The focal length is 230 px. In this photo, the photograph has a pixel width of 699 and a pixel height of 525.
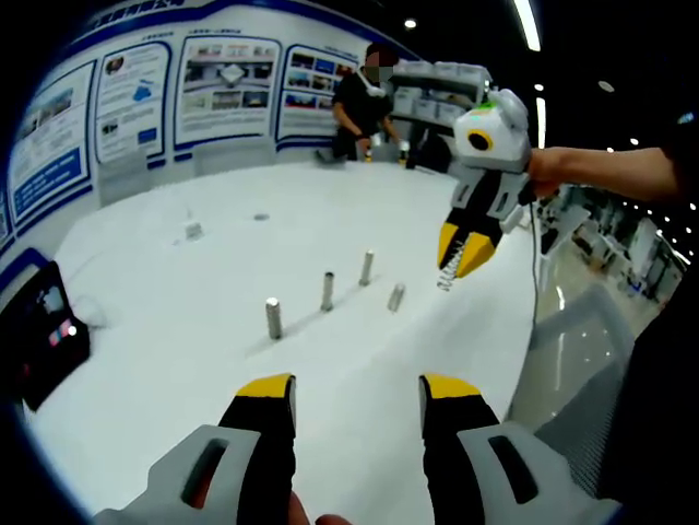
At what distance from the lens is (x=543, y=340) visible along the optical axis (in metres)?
0.291

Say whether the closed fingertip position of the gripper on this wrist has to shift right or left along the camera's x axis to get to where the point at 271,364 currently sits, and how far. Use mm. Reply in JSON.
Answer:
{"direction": "left", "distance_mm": 92}

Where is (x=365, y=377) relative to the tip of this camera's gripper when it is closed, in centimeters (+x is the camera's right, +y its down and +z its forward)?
(1.0, 6.1, 11.7)

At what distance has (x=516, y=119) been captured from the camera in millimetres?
142

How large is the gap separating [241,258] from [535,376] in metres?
0.529

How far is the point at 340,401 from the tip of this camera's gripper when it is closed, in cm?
11.8

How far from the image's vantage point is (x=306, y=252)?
419 mm

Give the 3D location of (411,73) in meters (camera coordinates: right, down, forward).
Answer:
(0.648, -2.165, 1.852)

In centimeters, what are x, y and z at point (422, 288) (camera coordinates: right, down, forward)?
(11.7, 3.4, 38.2)

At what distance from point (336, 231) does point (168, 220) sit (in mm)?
447

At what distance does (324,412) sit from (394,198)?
0.735m

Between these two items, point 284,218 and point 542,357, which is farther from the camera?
point 284,218

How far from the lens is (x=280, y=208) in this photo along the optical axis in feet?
1.884

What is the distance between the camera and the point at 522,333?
1.025ft

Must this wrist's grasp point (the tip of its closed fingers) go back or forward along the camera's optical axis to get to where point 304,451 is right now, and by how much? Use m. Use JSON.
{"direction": "forward", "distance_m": 0.041}

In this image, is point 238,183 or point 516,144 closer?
point 516,144

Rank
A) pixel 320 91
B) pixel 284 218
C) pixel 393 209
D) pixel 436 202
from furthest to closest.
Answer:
pixel 320 91 → pixel 436 202 → pixel 393 209 → pixel 284 218

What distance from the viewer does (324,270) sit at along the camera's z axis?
1.252 ft

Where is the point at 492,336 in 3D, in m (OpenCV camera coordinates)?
(0.216, 0.106, 0.304)

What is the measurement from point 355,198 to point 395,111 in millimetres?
2429

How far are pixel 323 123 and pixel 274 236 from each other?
237.1cm

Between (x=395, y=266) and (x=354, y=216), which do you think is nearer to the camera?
(x=395, y=266)

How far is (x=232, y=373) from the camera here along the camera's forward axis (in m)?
0.206

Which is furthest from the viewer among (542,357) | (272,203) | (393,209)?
(393,209)

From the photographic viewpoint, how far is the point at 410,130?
3.168m

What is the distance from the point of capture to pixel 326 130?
230.5 cm

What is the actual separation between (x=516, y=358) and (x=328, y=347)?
0.278 metres
